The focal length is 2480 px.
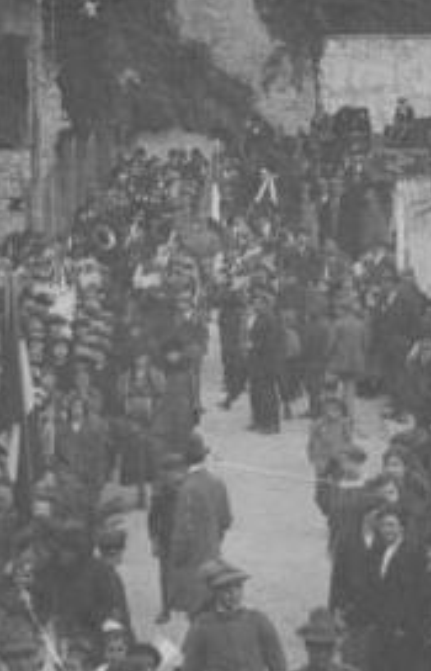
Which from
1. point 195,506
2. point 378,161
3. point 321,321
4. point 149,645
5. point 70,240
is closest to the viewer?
point 149,645

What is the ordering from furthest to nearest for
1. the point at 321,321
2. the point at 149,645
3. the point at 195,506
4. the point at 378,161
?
the point at 378,161 > the point at 321,321 > the point at 195,506 > the point at 149,645

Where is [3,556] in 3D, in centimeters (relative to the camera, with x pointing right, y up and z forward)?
(-117, -122, 1377)

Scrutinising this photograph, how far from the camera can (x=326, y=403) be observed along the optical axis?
56.5 feet

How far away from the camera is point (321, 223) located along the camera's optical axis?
33249mm

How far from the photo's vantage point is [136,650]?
11556mm

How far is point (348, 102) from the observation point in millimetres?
48636

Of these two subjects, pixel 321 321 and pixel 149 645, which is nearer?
pixel 149 645

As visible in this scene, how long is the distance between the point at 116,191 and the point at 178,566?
1931cm

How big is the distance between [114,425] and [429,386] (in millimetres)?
4127

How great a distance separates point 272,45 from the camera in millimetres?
47552

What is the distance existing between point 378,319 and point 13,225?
11.6 metres

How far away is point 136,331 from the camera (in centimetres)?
2051

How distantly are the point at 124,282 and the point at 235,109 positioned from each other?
20321 mm

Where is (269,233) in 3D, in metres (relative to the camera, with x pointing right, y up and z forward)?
(0.66, 1.25, 30.37)

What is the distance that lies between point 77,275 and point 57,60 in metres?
13.5

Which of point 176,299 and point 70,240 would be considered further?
point 70,240

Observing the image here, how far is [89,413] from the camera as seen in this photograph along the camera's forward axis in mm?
17068

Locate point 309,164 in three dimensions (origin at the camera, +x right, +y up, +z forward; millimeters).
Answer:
(1361, 2490, 36020)

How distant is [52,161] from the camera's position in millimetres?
36259

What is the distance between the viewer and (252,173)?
35.2 m

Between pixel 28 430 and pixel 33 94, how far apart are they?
52.5 ft

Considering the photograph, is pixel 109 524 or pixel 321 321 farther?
pixel 321 321
